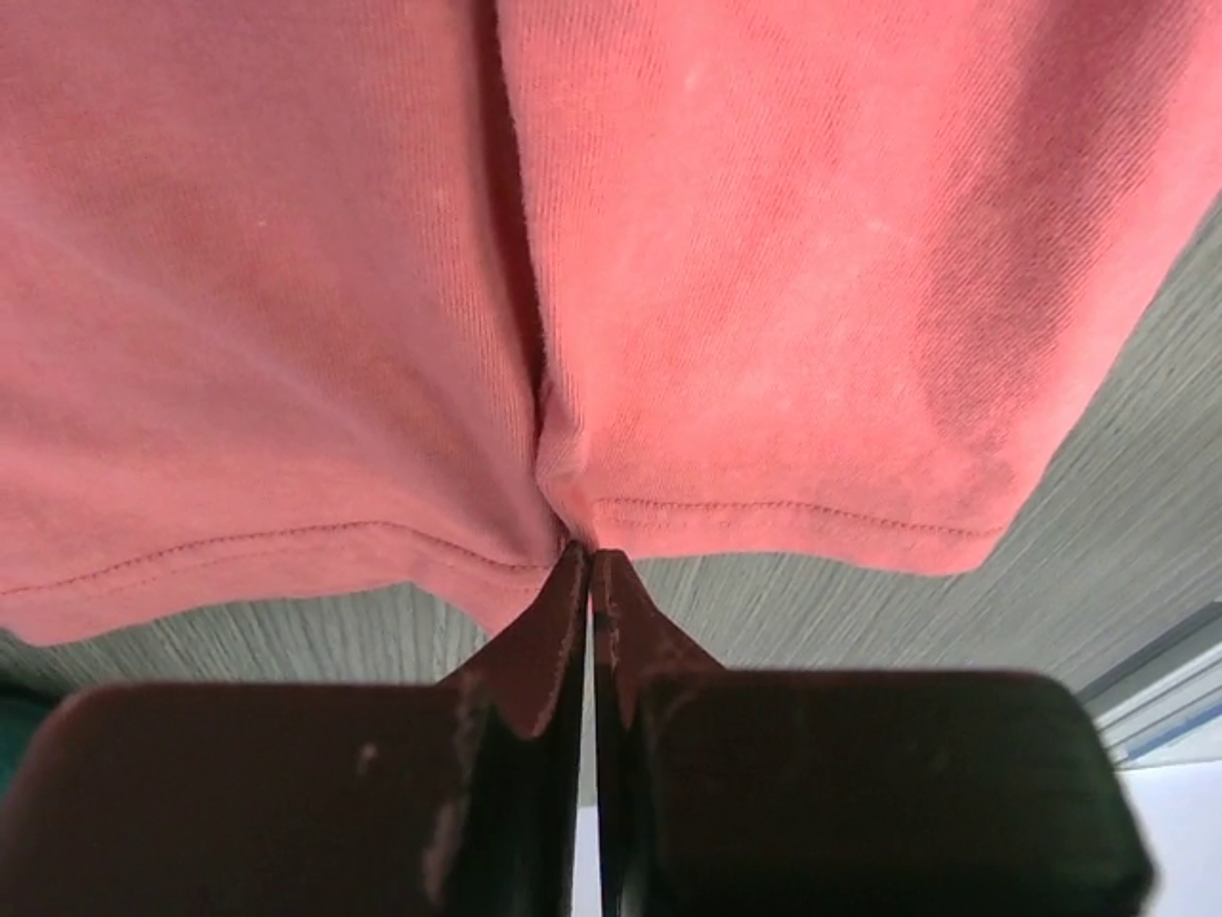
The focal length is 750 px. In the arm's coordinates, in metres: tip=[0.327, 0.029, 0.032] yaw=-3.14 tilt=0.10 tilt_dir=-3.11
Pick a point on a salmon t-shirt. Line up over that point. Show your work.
Salmon t-shirt: at (392, 291)
Going straight down, the gripper lands at: (591, 517)
Offset right in the picture ≈ -0.029 m
Offset up in the picture ≈ 0.057 m
Picture right, in the arm's axes = (cos(yaw), sin(yaw)) = (cos(-3.14), sin(-3.14)) = (-1.000, -0.002)
Picture up, in the arm's axes = (-sin(yaw), cos(yaw)) = (0.002, -1.000)
Move = offset right * picture right + offset up * picture up = -0.029 * (-1.000, -0.002) + 0.057 * (0.002, -1.000) = (0.029, -0.057) m
Target = tip + move = (0.327, 0.029) + (0.029, -0.057) = (0.356, -0.028) m
Distance to move = sqrt(0.029^2 + (-0.057)^2) = 0.064 m
Lined up already (within 0.02 m)? 0.064 >= 0.02, so no
